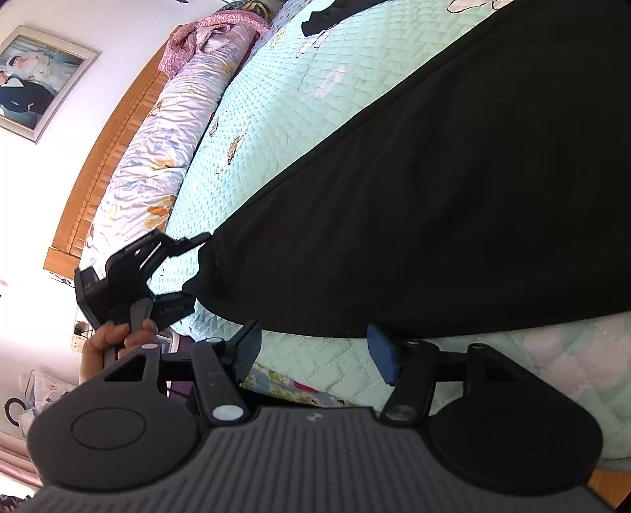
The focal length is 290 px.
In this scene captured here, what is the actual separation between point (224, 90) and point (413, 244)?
4.150ft

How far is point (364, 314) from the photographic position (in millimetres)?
162

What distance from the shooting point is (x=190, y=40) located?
3.295 ft

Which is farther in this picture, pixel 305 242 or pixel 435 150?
pixel 305 242

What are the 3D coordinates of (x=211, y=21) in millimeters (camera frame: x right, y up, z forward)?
(-516, 1151, 1035)

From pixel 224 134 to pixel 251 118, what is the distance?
22.2cm

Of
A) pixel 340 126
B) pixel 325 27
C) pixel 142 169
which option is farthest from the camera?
pixel 142 169

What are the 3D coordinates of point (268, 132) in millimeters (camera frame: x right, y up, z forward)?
(-72, 183, 408)

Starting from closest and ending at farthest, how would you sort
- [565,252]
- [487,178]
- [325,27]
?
1. [565,252]
2. [487,178]
3. [325,27]

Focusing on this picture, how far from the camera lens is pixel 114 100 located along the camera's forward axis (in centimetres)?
126.1

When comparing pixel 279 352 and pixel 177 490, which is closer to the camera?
pixel 177 490

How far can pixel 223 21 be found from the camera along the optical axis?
1050 millimetres

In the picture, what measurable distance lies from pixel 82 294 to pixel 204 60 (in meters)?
1.206

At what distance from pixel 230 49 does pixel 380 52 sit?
1.227 m

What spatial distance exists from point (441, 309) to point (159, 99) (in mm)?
1332

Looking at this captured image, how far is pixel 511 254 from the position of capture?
108 millimetres

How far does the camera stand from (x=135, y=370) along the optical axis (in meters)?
0.070

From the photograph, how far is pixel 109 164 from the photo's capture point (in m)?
1.177

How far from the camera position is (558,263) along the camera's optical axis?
8.9 cm

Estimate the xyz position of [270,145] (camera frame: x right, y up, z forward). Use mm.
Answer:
(-62, 149, 376)

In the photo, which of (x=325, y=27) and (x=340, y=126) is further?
(x=325, y=27)

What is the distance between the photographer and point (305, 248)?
22.4 centimetres

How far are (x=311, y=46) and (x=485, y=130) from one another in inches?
17.40
